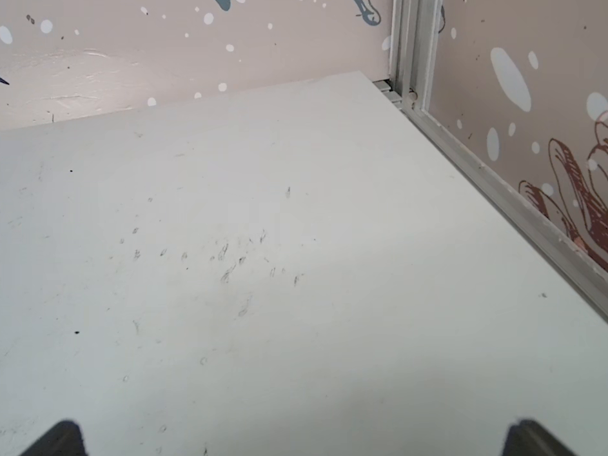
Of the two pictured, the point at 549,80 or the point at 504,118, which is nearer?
the point at 549,80

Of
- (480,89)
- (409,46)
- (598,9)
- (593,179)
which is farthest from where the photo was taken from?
(409,46)

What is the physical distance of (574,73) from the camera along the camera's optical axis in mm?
340

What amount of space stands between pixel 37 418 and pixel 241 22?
0.40 meters

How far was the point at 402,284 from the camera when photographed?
0.28 metres

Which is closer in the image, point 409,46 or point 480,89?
point 480,89

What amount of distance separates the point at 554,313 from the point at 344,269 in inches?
4.92

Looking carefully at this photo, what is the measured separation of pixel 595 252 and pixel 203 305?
0.32 m

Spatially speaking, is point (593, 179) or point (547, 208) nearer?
point (593, 179)

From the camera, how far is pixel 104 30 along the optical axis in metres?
0.43

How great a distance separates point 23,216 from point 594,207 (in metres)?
0.45

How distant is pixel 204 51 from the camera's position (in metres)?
0.47

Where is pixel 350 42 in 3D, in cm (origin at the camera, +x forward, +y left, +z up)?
(52.3, -5.7, 21.4)

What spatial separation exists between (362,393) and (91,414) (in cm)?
13.6

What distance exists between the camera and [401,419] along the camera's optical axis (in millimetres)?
220

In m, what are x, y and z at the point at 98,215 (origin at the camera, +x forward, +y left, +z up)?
(0.331, 0.159, 0.010)

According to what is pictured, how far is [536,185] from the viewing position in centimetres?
40.6

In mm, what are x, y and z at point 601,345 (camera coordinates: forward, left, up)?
(249, -163, -59)

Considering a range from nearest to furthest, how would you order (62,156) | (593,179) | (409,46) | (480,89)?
1. (593,179)
2. (62,156)
3. (480,89)
4. (409,46)

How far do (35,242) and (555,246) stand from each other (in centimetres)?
41.7

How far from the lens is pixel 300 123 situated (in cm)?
43.1

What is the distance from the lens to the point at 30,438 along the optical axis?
0.21 meters

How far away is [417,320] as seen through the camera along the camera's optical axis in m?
0.26
